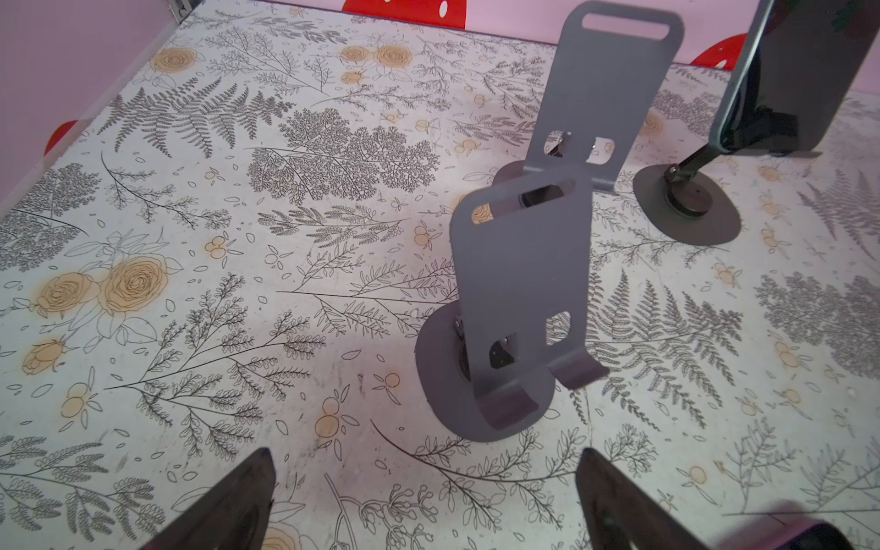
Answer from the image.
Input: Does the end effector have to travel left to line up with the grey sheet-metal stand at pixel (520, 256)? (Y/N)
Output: N.
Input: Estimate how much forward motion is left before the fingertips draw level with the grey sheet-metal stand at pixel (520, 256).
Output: Roughly 44 mm.
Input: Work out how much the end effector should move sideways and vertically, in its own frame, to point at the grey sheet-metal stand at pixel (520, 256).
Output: 36 mm to the right, 47 mm up.
